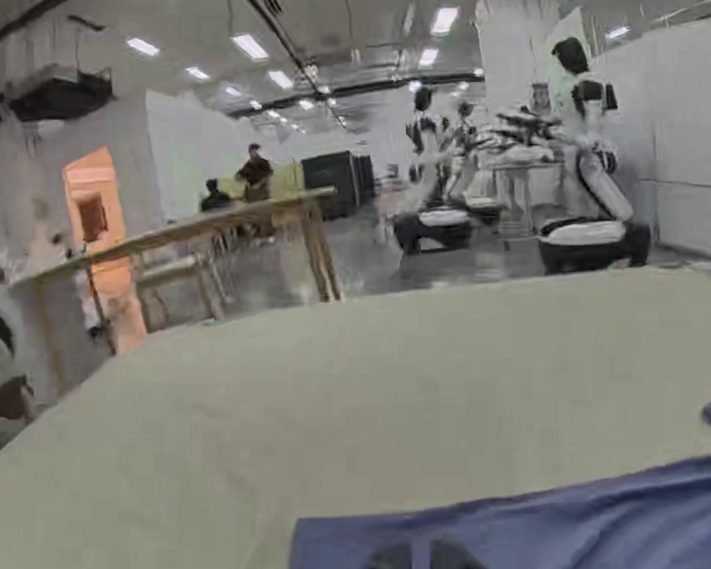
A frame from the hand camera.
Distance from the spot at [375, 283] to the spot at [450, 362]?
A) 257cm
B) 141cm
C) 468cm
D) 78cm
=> A
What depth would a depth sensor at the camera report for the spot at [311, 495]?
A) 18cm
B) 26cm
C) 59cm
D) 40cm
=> D
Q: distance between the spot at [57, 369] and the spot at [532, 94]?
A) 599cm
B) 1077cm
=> A
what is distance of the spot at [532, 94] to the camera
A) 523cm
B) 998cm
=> A
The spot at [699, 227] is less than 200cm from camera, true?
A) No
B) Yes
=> A
